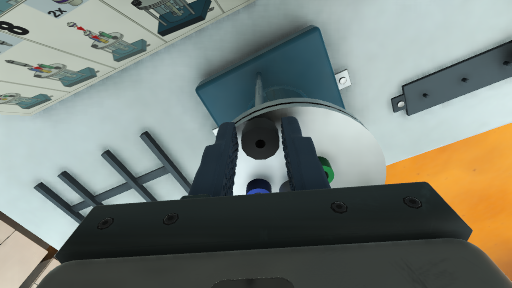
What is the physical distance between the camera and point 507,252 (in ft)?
6.445

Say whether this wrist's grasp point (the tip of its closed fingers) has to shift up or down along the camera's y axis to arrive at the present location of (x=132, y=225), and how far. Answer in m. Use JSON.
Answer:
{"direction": "down", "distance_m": 0.033}

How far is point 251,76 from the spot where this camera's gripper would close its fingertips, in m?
0.152

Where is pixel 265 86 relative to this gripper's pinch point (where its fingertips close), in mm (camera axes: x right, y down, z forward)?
(10, -65, 138)

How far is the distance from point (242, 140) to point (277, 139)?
0.072 ft

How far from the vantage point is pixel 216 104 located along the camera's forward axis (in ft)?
1.031

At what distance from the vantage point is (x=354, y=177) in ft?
0.630

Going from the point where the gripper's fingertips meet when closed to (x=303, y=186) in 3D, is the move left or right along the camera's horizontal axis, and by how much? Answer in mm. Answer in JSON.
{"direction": "right", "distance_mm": 17}

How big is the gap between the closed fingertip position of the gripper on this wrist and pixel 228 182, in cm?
5.8

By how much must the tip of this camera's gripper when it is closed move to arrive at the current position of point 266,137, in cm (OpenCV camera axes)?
(0.4, 0.4, -1.5)

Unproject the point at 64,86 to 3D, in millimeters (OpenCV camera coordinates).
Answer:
(-251, -75, 311)

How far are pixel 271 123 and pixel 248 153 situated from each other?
25mm

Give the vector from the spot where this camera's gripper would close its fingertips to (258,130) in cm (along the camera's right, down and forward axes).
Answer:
(-0.1, 0.0, -1.8)

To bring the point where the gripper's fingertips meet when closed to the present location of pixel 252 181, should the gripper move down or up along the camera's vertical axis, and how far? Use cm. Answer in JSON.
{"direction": "down", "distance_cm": 3.8}

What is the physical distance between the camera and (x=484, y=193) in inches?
64.25

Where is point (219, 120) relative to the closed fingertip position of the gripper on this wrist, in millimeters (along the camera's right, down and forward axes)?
(-52, -24, 162)

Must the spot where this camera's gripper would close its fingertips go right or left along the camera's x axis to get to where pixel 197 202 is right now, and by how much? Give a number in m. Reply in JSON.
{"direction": "left", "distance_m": 0.021}

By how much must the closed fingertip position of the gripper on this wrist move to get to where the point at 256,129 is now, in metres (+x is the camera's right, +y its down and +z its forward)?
(-0.002, -0.001, -0.018)

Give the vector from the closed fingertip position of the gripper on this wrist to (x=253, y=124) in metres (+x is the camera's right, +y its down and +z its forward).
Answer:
(-0.004, -0.004, -0.014)

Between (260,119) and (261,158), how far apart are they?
26 millimetres
